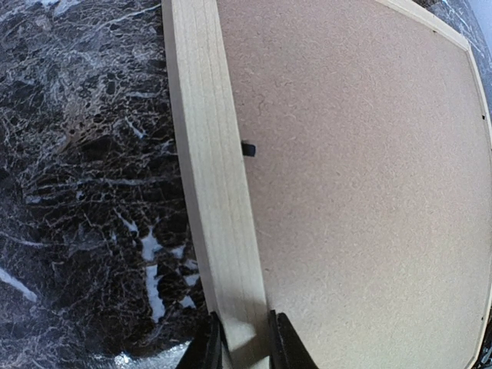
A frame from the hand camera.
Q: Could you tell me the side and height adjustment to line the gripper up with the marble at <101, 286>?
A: left by 58mm / up by 12mm
